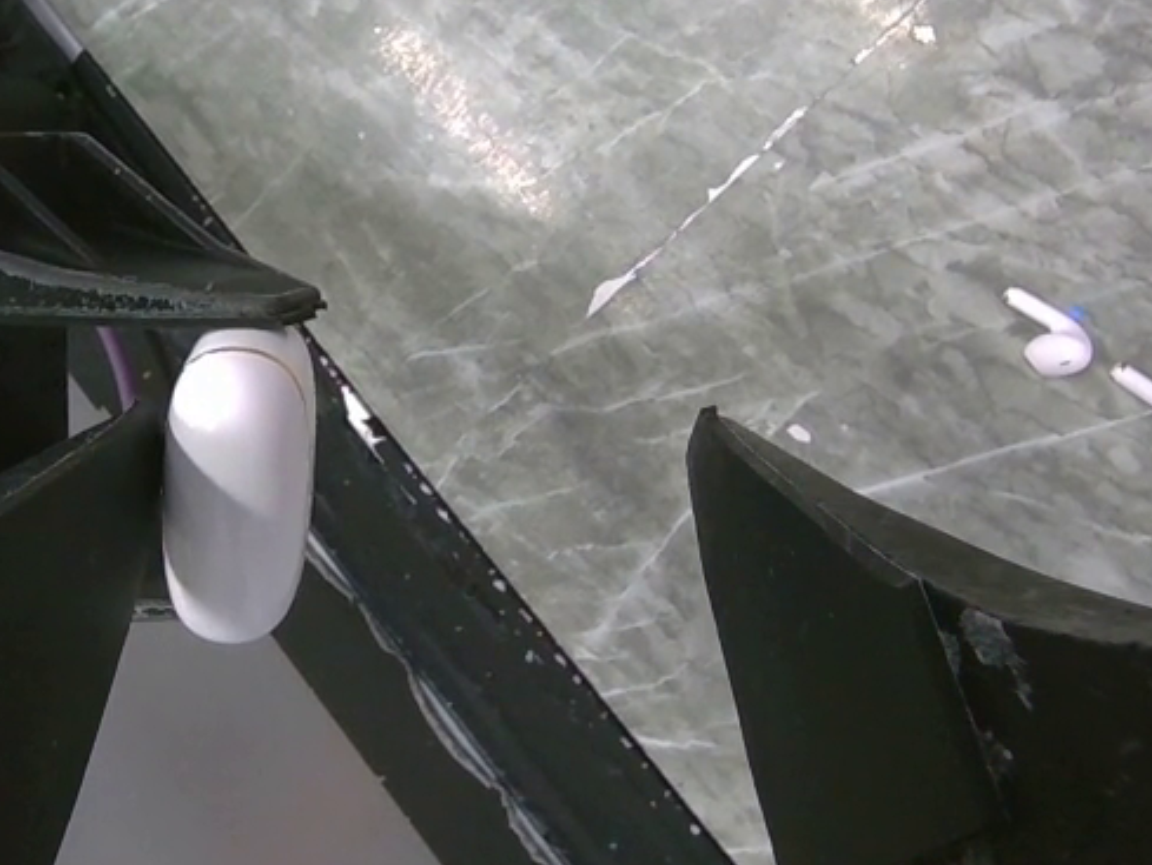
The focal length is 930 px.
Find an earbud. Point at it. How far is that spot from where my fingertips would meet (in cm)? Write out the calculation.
Where the fingertips would meet: pixel (422, 435), depth ≈ 14.9 cm
Earbud: pixel (1063, 350), depth ≈ 28.9 cm
Forward = object depth - fingertip depth = 28.9 - 14.9 = 14.0 cm
Right of the fingertips ≈ 19.7 cm
Down from the fingertips ≈ -0.9 cm
Straight-line distance = sqrt(forward^2 + right^2 + down^2) = sqrt(14.0^2 + 19.7^2 + (-0.9)^2) = 24.2 cm
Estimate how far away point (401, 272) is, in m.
0.399
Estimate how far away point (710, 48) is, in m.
0.335
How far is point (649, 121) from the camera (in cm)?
34.7
